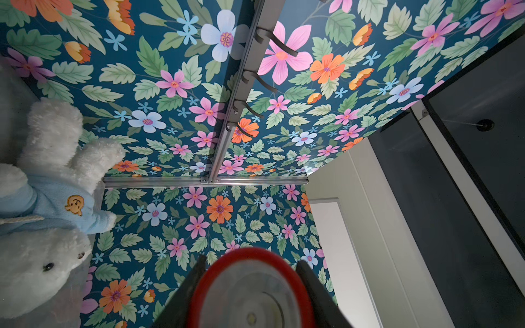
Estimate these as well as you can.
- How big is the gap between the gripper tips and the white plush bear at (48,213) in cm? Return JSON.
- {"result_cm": 36}
